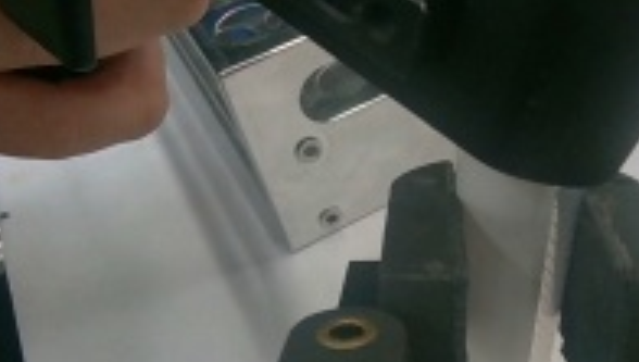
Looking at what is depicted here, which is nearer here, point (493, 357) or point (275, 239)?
point (493, 357)

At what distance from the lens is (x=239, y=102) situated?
0.665 ft

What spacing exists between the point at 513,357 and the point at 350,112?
0.441 feet

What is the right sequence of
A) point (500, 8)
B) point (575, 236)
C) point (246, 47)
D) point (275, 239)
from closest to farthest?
1. point (500, 8)
2. point (575, 236)
3. point (246, 47)
4. point (275, 239)

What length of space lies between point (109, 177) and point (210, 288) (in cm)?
7.9

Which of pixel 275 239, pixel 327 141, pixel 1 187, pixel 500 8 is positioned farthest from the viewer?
pixel 1 187

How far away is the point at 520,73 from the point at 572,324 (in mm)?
43

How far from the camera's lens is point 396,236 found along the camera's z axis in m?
0.08

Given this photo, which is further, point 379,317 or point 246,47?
point 246,47

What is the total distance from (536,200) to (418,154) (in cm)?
16.2

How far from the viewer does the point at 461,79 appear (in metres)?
0.06

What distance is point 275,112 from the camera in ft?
0.69

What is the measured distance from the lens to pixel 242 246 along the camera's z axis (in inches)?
9.98

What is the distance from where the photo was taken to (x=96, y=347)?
23.9cm

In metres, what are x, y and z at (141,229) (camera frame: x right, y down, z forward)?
(-0.062, 0.018, 0.273)

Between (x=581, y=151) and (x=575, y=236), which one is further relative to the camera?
(x=575, y=236)

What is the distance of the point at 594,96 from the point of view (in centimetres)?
5.9

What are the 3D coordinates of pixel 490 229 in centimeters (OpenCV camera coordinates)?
(2.1, 0.6, 8.3)

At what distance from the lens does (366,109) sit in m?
0.22

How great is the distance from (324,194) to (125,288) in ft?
0.25

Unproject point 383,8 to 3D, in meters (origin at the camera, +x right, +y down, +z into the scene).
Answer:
(0.006, -0.016, 0.067)

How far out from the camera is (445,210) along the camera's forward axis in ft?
0.28

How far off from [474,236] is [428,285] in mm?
14
